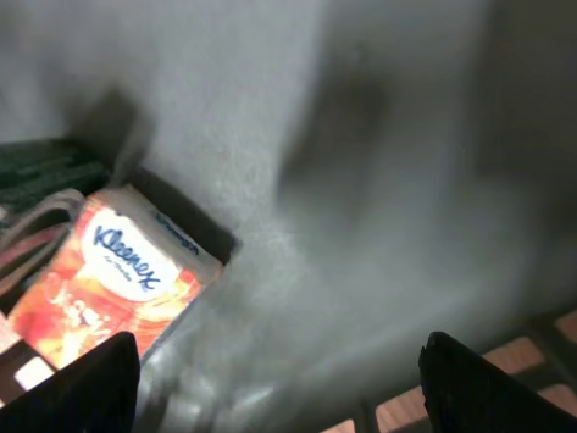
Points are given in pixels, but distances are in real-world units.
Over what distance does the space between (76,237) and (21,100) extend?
0.065 metres

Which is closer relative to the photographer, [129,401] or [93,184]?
[129,401]

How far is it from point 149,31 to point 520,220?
6.04 inches

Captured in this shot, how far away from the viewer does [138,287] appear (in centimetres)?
13.9

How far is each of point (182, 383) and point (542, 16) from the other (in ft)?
0.663

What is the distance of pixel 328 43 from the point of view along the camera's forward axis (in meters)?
0.140

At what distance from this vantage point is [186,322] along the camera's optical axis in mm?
174

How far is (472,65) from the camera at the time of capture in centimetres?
13.7

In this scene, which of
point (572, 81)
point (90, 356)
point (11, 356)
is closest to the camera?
point (90, 356)

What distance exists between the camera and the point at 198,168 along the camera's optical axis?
0.511 feet

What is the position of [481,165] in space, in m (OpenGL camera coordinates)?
(0.069, 0.018, -0.144)

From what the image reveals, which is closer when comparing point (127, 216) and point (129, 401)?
point (129, 401)

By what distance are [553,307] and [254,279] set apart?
0.375 ft

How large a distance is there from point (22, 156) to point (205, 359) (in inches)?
4.35

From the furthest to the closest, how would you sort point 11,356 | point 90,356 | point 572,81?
point 11,356 → point 572,81 → point 90,356

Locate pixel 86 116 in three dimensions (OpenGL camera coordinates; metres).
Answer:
(-0.081, 0.040, -0.155)

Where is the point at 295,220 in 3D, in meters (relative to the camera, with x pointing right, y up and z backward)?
(0.003, -0.001, -0.157)

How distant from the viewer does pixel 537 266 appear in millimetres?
149

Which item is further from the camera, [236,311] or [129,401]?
[236,311]

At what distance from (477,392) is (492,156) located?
0.099 meters

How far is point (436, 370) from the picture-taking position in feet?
0.282

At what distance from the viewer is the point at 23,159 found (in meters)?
0.122

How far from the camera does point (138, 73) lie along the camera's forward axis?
14.9 centimetres
